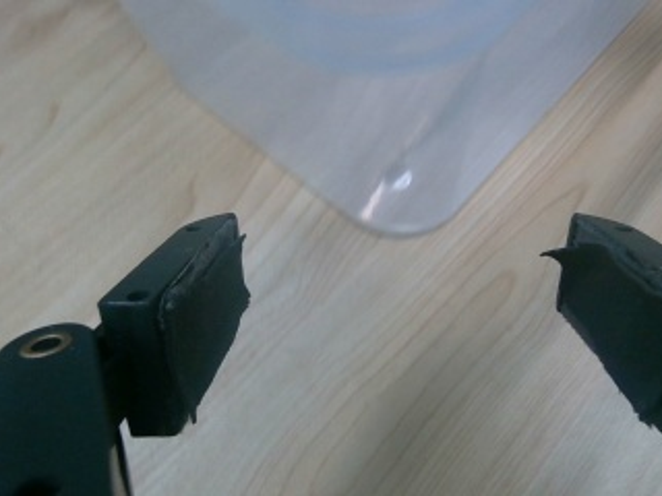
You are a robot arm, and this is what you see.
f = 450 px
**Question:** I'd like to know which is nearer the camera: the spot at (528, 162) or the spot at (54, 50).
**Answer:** That would be the spot at (528, 162).

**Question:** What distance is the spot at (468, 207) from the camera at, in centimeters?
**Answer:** Maybe 17.5cm.

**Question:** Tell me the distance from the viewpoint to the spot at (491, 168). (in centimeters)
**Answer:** The camera is 18.1cm from the spot at (491, 168).

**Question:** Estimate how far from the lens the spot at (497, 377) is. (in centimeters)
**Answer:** About 14.7cm from the camera.

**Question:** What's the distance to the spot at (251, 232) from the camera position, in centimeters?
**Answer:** It's roughly 18.8cm from the lens.

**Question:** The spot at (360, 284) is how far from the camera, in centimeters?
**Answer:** Around 17.0cm.

